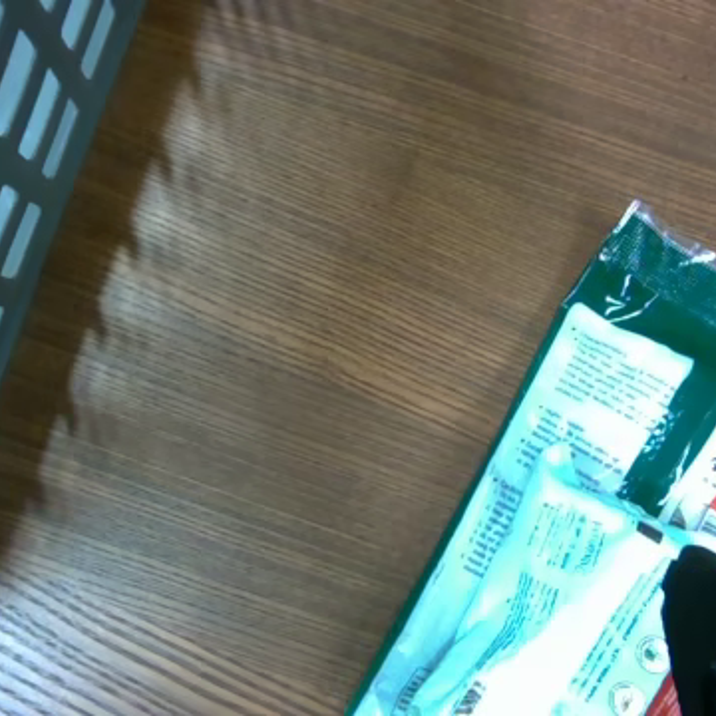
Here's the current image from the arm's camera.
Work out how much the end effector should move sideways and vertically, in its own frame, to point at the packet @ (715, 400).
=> right: 6.0 inches, down: 2.1 inches
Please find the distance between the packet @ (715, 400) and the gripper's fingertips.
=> approx. 8.6 inches
